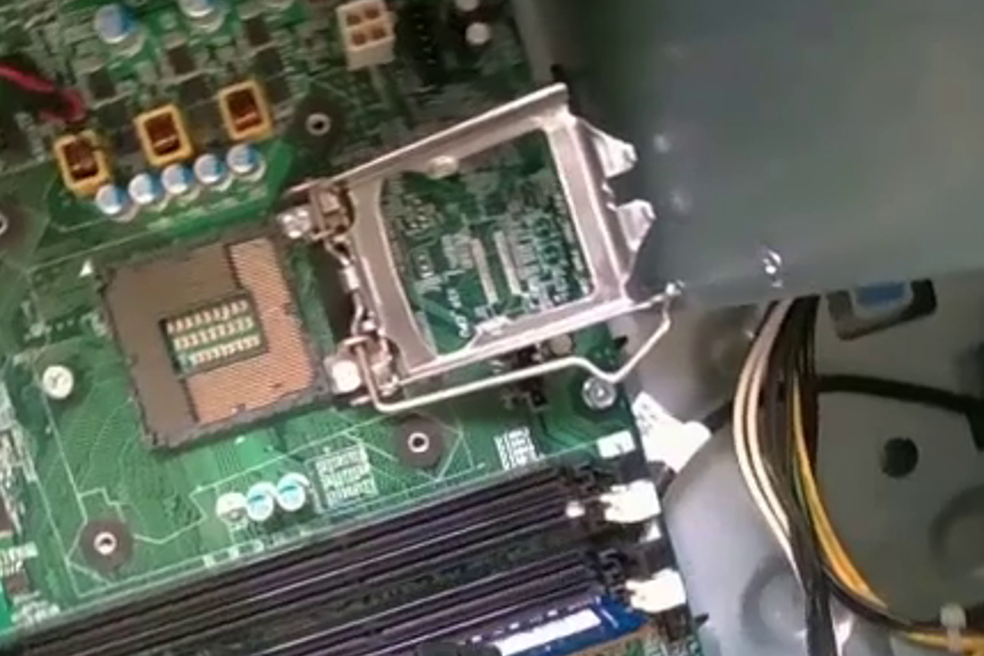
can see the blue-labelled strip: Yes
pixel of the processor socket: 216,336
